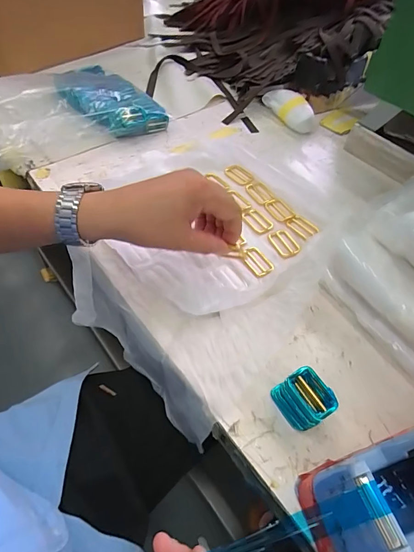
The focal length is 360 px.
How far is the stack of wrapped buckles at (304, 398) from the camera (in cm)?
33.0
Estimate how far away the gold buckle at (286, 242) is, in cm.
46.9
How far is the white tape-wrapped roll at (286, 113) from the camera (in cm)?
67.0
